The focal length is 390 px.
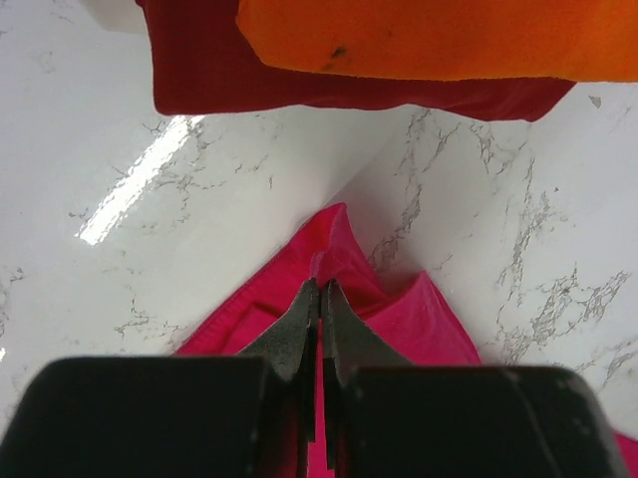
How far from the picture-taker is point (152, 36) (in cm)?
12.9

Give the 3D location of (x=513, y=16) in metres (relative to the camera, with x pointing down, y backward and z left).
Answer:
(-0.064, -0.110, -0.054)

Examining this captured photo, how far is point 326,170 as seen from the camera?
24.9cm

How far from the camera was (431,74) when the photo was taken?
0.12 meters

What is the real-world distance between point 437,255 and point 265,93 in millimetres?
188

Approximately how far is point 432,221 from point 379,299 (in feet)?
0.22

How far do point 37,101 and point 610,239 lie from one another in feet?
1.31

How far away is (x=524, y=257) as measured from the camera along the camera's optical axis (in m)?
0.30

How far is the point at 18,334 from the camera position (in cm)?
25.8

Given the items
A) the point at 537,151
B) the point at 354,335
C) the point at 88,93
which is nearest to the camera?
the point at 354,335

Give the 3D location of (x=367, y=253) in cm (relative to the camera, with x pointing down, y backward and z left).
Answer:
(0.9, -27.5, -3.0)

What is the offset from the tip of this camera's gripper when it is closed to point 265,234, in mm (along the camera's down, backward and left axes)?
(-23, -109, 37)

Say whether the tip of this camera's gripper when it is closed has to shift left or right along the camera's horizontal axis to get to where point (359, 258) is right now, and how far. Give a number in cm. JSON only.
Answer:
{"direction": "right", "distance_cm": 2.5}

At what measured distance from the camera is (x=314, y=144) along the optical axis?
24.3 centimetres

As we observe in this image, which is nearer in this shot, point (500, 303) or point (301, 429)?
point (301, 429)

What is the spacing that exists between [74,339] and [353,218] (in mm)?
208

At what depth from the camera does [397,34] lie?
11.0 centimetres

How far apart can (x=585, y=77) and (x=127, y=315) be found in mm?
282

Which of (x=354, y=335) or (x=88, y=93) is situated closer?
(x=354, y=335)

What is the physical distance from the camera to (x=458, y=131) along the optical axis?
253 mm

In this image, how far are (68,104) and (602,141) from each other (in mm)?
342

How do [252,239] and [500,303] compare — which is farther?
[500,303]

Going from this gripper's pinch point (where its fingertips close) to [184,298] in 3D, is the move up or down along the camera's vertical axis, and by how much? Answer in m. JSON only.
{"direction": "down", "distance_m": 0.021}

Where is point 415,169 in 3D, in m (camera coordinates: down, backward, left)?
(-0.047, -0.258, -0.060)

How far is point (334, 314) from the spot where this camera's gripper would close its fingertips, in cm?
4.5

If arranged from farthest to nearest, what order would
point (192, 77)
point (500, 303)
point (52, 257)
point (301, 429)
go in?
point (500, 303), point (52, 257), point (192, 77), point (301, 429)

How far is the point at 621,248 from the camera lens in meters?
0.31
